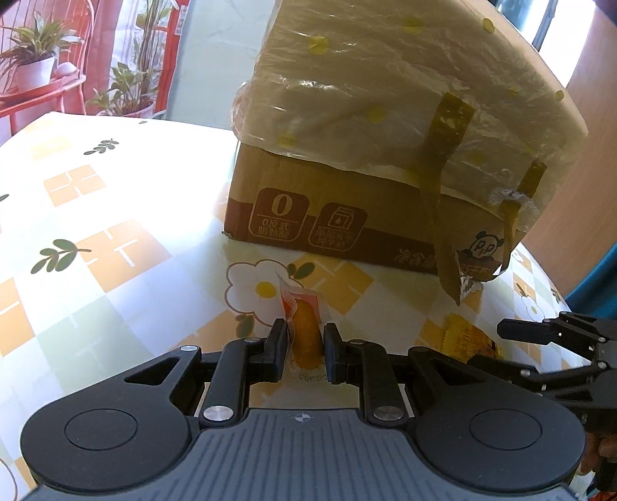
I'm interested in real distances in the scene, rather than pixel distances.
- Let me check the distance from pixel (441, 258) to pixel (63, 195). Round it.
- Roughly 31 cm.
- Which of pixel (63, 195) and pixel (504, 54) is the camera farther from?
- Pixel (63, 195).
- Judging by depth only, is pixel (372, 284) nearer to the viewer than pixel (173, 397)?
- No.
